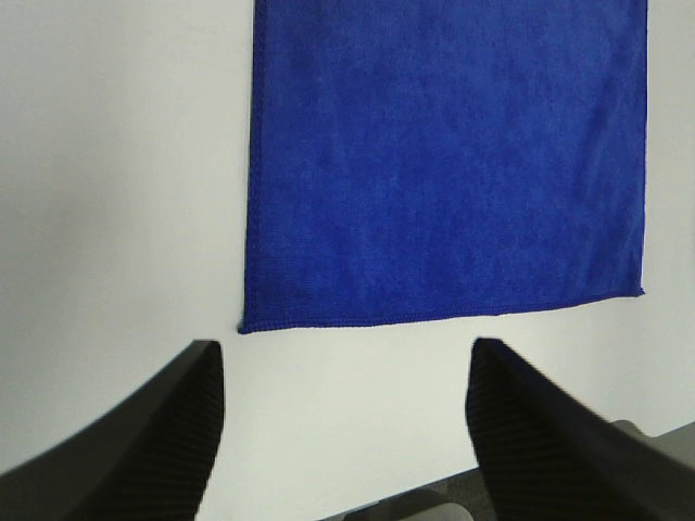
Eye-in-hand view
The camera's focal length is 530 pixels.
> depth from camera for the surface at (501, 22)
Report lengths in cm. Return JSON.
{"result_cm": 30.5}
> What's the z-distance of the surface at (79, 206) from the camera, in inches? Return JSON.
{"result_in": 7.2}
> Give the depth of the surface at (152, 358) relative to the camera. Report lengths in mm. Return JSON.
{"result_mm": 198}
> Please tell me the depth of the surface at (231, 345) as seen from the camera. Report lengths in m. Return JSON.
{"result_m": 0.217}
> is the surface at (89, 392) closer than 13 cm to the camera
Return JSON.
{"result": false}
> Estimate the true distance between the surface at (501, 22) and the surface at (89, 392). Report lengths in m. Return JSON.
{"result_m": 0.275}
